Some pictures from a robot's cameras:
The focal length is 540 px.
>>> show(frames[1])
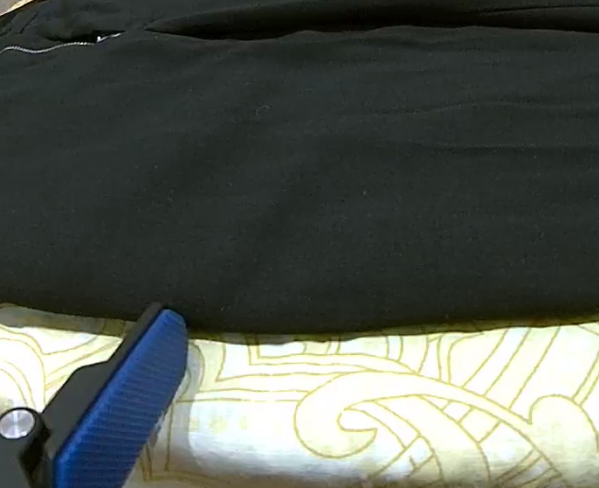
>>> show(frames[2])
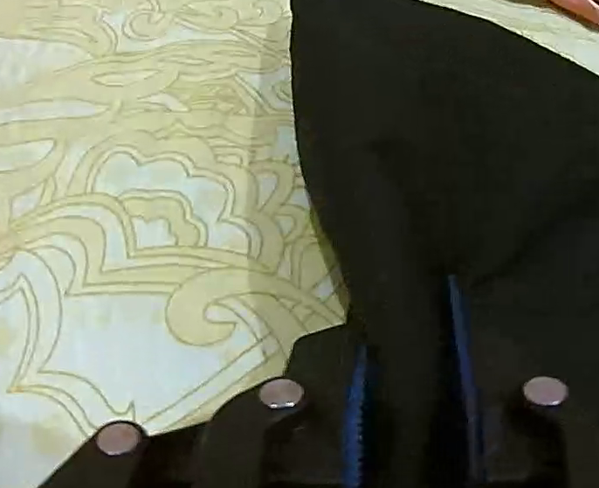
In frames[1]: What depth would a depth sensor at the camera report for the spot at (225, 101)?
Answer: 19.8 cm
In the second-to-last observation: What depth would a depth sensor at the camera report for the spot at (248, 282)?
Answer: 12.6 cm
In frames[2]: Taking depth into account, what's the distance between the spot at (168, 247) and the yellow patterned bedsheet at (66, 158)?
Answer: 4.2 cm
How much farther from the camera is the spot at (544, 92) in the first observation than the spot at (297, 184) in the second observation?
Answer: 3.1 cm
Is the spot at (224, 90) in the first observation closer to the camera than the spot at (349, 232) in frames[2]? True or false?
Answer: false
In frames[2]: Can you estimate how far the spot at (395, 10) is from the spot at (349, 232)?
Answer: 7.6 cm
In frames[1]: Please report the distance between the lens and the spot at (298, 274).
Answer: 12.7 cm
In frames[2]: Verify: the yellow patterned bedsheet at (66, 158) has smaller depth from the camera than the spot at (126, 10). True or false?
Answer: true
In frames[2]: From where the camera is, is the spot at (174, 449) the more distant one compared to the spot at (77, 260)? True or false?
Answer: false
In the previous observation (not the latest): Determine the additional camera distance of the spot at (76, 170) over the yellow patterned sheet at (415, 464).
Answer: 7.8 cm
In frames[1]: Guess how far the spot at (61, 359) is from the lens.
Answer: 12.6 cm
